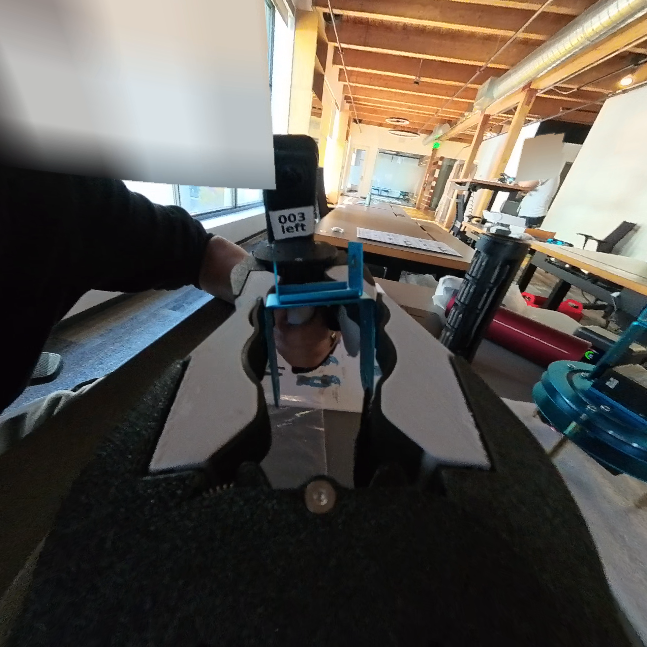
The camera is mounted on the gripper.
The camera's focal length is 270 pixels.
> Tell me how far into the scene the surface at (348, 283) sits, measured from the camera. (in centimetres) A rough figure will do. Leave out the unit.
14
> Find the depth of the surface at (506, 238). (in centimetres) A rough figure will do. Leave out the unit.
32
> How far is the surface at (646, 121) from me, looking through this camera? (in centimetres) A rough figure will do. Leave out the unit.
426
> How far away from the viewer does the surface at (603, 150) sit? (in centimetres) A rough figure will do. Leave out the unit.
489
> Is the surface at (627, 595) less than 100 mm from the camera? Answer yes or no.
No.
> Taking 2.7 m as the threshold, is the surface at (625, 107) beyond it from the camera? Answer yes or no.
Yes.
